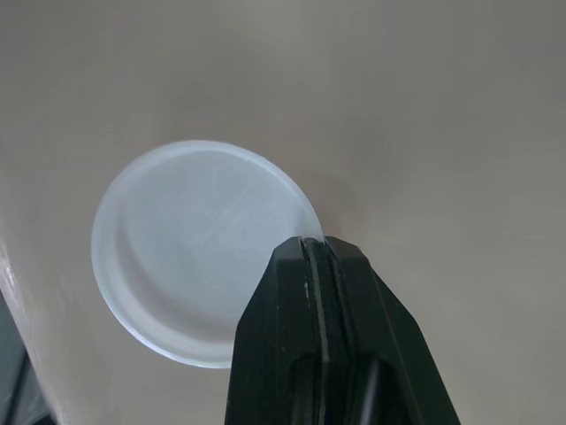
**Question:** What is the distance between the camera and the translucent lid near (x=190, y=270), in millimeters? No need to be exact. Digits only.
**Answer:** 107

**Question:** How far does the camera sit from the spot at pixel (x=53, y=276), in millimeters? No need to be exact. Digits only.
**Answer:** 156

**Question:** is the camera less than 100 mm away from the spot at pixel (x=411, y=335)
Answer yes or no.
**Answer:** Yes

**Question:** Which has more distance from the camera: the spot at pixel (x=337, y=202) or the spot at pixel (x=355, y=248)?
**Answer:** spot at pixel (x=337, y=202)

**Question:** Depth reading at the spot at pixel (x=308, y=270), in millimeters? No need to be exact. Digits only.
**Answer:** 71

